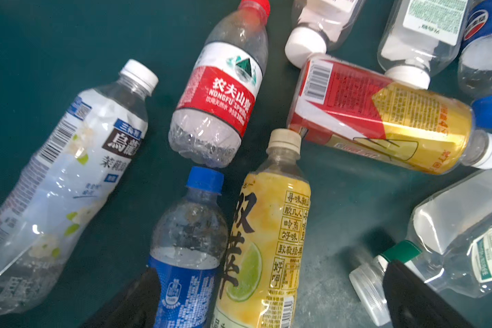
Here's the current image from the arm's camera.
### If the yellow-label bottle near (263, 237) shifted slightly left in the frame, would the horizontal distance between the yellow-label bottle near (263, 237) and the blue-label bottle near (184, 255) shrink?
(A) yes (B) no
A

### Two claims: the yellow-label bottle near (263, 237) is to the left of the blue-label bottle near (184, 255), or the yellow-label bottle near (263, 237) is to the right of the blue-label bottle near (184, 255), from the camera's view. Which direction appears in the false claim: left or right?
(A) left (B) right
A

